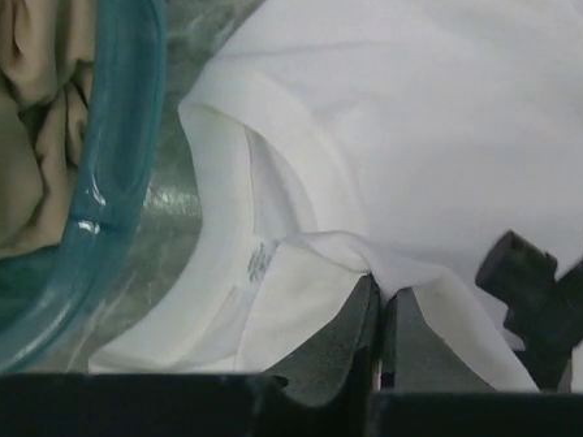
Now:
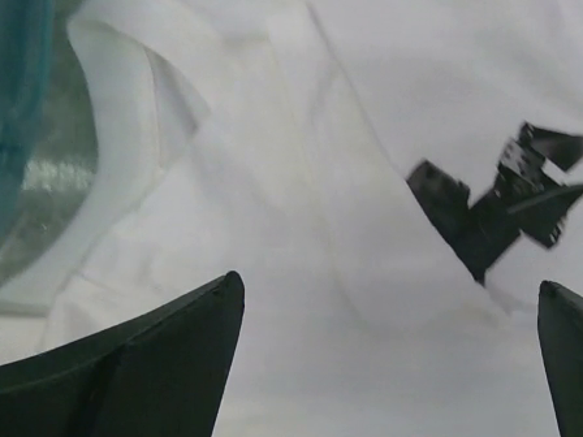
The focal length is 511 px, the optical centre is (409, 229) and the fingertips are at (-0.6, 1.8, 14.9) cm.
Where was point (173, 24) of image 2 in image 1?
[270, 102]
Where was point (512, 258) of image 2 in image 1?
out of view
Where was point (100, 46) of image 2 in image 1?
[205, 123]
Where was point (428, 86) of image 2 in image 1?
[518, 156]
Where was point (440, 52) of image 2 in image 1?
[531, 121]
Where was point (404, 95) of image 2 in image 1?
[492, 166]
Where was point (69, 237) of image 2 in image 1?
[171, 295]
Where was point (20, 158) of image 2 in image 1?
[127, 231]
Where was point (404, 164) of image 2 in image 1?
[490, 236]
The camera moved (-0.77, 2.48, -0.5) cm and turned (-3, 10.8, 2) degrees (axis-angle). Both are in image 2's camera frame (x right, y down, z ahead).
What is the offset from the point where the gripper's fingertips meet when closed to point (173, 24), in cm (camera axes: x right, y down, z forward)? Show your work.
In image 1: (270, 102)
Lens distortion: small
Without the rotation = (270, 102) rotated by (3, -10.8, -2) degrees = (151, 70)
Parallax in y = 70 - 24 = 46 px
Pixels from centre = 70 - 229 = -159 px
Depth = (focal length * move down - pixels from centre * move ahead) / parallax = (511 * 2.48 - (-159) * (-0.5)) / 46 = (1267.28 - 79.5) / 46 = 1187.78 / 46 = 25.8 cm
Right of the camera: about -12.1 cm
Down from the camera: about -10.6 cm
From the fingertips = (right, down, depth) - fingertips = (-12.1, -10.6, 25.8) - (-0.6, 1.8, 14.9) = (-11.5, -12.4, 10.9) cm
Between the fingers? no
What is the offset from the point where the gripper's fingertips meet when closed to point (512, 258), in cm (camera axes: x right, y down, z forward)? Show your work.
In image 1: out of view, so can't triangulate
Estimated depth: about 31.5 cm
Right of the camera = (x - centre x) * depth / focal length = (512 - 409) * 31.5 / 511 = 6.3 cm
Down from the camera = (y - centre y) * depth / focal length = (258 - 229) * 31.5 / 511 = 1.8 cm
From the fingertips = (right, down, depth) - fingertips = (6.3, 1.8, 31.5) - (-0.6, 1.8, 14.9) = (6.9, 0.0, 16.6) cm
Between the fingers? no
